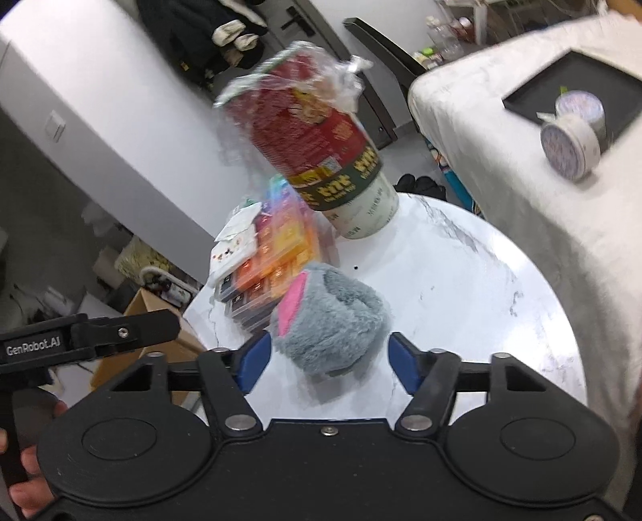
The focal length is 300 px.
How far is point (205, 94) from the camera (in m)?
1.41
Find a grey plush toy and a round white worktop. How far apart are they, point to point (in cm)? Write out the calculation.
Grey plush toy: at (329, 320), depth ≈ 20.4 cm
Round white worktop: at (481, 289), depth ≈ 20.8 cm
Difference in the image plane ≈ 11.8 cm
Depth difference = 20.8 - 20.4 = 0.4 cm
Straight-line distance = √(difference in the image plane² + depth difference²) = √(11.8² + 0.4²) = 11.8 cm
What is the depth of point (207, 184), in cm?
115.5
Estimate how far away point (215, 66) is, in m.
1.19
